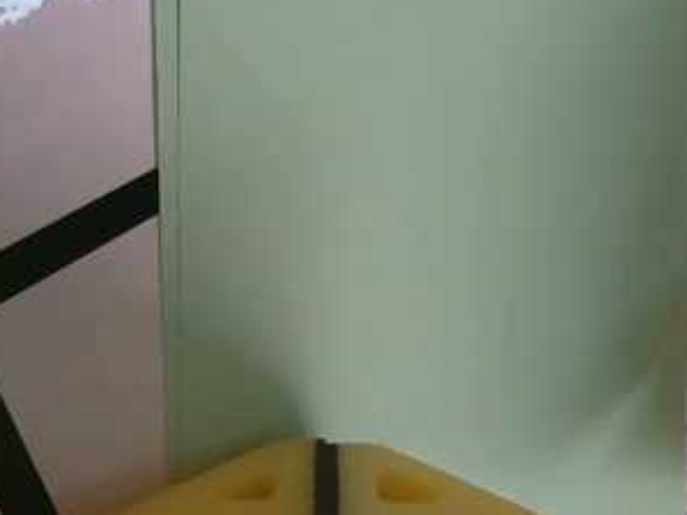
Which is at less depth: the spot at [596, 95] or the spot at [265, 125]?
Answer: the spot at [265, 125]
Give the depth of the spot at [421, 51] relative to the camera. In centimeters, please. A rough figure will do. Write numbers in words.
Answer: ten centimetres
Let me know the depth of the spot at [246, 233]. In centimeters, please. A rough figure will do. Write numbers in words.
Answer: nine centimetres
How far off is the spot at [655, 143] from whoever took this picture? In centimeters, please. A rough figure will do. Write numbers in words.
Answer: fourteen centimetres
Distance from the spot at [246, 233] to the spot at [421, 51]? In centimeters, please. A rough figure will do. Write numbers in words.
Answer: three centimetres
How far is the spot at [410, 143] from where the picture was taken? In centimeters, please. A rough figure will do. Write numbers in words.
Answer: ten centimetres
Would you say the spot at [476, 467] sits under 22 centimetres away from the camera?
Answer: yep
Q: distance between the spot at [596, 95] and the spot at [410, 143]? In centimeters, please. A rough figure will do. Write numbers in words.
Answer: four centimetres
